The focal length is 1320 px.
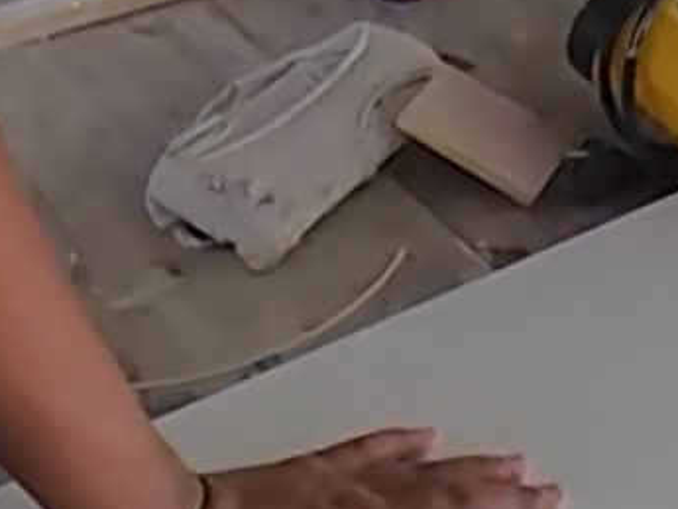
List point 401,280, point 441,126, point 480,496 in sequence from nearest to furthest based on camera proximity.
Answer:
point 480,496, point 401,280, point 441,126

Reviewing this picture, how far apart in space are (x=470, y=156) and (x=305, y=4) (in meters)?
0.241

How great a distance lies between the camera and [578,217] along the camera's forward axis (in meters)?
0.725

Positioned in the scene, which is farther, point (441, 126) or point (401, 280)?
point (441, 126)

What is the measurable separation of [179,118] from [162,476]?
358mm

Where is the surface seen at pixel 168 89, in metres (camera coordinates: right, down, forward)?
(-0.105, -0.102, 0.830)

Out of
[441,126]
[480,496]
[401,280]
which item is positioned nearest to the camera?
[480,496]

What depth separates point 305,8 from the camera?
91.2cm

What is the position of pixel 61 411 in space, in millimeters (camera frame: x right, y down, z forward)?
(-89, 51, 431)

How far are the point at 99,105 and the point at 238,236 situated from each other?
18.2 centimetres

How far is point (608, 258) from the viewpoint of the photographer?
0.717m

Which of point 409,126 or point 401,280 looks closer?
point 401,280

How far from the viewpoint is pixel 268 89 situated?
30.16 inches

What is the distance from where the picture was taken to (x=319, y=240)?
0.702 meters

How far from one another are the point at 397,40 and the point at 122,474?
42.8 centimetres

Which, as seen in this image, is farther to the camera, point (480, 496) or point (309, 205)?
point (309, 205)

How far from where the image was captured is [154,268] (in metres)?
0.686

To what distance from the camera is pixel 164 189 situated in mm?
704

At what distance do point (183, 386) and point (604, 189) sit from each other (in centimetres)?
26.6

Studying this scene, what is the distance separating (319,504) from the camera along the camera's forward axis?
497mm

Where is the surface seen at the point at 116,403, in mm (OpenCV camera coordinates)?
(-76, 52, 459)

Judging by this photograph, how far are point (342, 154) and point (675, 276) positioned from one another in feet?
0.634

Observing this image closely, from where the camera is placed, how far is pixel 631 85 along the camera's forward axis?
2.405ft
